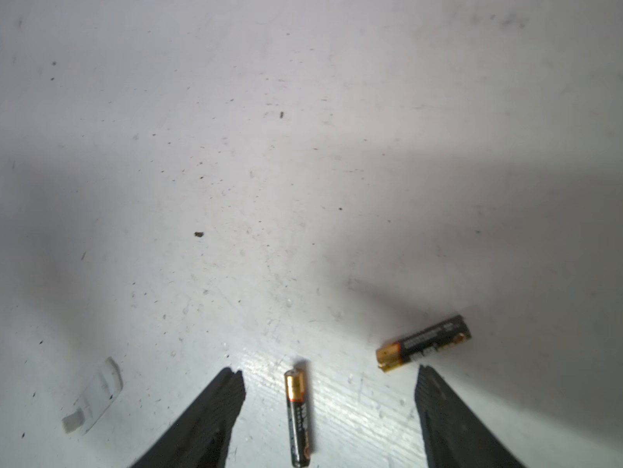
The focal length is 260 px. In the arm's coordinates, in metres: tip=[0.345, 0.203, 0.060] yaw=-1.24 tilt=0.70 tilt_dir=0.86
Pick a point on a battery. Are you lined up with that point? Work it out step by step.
Battery: at (447, 334)
Going straight down, the gripper lands at: (359, 344)
Gap right in the image ≈ 0.041 m
Gap up in the image ≈ 0.009 m
Image right, in the arm's axes = (cos(yaw), sin(yaw)) = (cos(-1.24), sin(-1.24)) = (0.325, -0.946)
Image up, in the arm's axes = (-sin(yaw), cos(yaw)) = (0.946, 0.325)
Move = gap right × image right + gap up × image up = 0.041 × (0.325, -0.946) + 0.009 × (0.946, 0.325) = (0.022, -0.036) m
New position = tip + move = (0.345, 0.203) + (0.022, -0.036) = (0.367, 0.167) m
Length of the move = √(0.022² + (-0.036)²) = 0.042 m
Lined up (within 0.02 m)? 0.042 ≥ 0.02, so no
